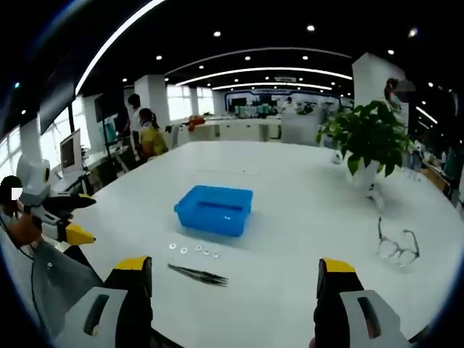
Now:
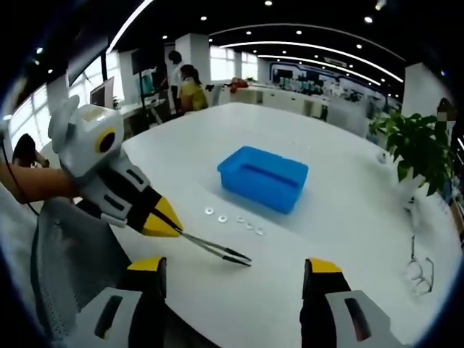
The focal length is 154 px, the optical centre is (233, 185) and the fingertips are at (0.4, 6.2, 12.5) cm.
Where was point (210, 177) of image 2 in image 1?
[171, 218]
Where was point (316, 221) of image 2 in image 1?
[268, 237]
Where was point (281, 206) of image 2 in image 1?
[232, 231]
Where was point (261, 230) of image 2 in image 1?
[217, 254]
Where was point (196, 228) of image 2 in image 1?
[163, 261]
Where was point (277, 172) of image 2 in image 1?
[225, 202]
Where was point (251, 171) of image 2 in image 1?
[204, 206]
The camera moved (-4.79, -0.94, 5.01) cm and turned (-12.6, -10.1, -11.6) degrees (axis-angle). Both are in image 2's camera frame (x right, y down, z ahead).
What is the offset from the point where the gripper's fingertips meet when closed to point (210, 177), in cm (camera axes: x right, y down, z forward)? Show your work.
Match in image 1: (171, 218)
Lens distortion: too large to triangulate
Estimated depth ≈ 36.2 cm
Right of the camera = (x − centre x) × depth ÷ focal length = (210 − 233) × 36.2 ÷ 154 = -5.4 cm
Down from the camera = (y − centre y) × depth ÷ focal length = (177 − 185) × 36.2 ÷ 154 = -1.9 cm
Offset = (right, down, depth) − fingertips = (-5.4, -1.9, 36.2) − (0.4, 6.2, 12.5) = (-5.8, -8.1, 23.7) cm
Between the fingers? no
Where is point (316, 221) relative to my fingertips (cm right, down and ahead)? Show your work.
Match in image 1: (268, 237)
Lens distortion: too large to triangulate
Estimated depth ≈ 26.1 cm
Right of the camera ≈ 16.0 cm
Down from the camera ≈ 6.9 cm
Offset = (right, down, depth) − fingertips = (16.0, 6.9, 26.1) − (0.4, 6.2, 12.5) = (15.6, 0.7, 13.6) cm
Between the fingers? no
